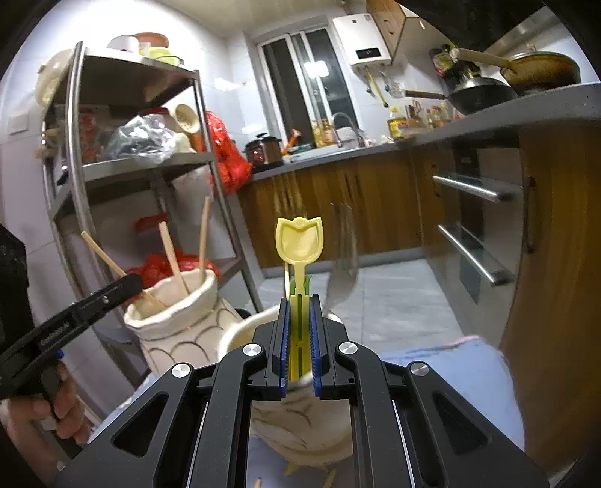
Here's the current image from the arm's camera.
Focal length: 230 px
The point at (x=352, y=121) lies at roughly 176.5 centimetres from the camera.
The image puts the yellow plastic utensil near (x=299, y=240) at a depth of 15.2 centimetres.
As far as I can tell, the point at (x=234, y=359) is 7.2 centimetres from the camera.
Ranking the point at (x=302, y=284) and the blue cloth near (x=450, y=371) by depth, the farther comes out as the blue cloth near (x=450, y=371).
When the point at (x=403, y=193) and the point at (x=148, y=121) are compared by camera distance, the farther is the point at (x=403, y=193).
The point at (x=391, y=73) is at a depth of 140.4 centimetres.
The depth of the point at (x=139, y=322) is 11.5 centimetres.
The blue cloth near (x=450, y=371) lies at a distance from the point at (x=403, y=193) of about 131.9 centimetres.
